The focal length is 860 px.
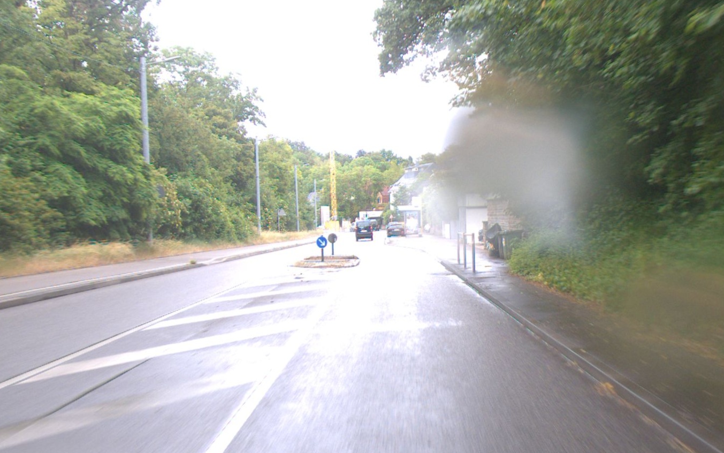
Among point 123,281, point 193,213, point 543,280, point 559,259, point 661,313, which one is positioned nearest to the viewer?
point 661,313

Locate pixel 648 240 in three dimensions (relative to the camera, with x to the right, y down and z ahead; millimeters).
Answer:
(5111, 245, 15126)

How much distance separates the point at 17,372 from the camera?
9087 millimetres

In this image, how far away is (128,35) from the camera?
160 feet

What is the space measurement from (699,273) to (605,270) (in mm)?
3473

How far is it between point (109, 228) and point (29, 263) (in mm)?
10002

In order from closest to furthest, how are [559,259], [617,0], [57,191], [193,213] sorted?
[617,0] → [559,259] → [57,191] → [193,213]

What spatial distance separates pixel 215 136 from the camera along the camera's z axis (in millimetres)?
75210

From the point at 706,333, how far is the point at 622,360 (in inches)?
49.7

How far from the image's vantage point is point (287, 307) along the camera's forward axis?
627 inches

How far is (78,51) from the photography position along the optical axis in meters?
47.3

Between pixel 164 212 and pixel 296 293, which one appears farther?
pixel 164 212

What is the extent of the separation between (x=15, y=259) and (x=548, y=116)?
52.7ft

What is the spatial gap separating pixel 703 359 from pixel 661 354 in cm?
49

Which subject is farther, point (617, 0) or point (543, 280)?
point (543, 280)

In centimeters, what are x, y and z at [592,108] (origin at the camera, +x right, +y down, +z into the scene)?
(444, -216, 1639)

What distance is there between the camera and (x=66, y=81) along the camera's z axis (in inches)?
1861

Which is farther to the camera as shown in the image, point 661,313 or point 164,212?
point 164,212

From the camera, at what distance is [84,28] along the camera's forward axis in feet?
159

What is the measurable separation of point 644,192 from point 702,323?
7283 millimetres

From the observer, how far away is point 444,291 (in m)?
19.3

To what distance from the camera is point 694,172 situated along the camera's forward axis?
12869mm

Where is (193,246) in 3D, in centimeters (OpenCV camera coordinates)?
(-883, 98, 4627)
